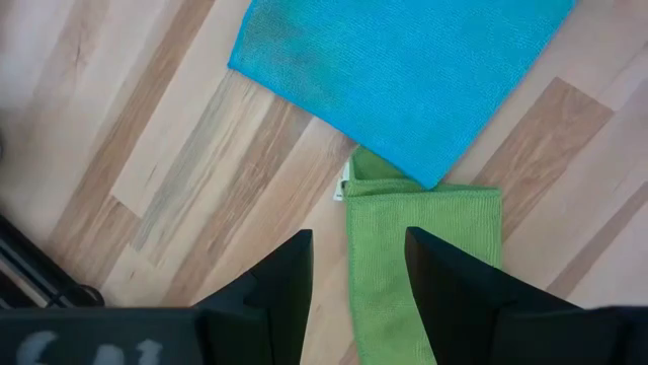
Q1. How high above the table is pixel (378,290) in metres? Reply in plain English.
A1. Measured up from the table, pixel (378,290) is at 0.015 meters.

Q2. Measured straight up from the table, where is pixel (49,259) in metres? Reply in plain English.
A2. Pixel (49,259) is 0.000 meters above the table.

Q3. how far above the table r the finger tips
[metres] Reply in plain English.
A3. The fingertips are 0.158 meters off the table.

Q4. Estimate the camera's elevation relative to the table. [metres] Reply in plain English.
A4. The camera is 0.265 meters above the table.

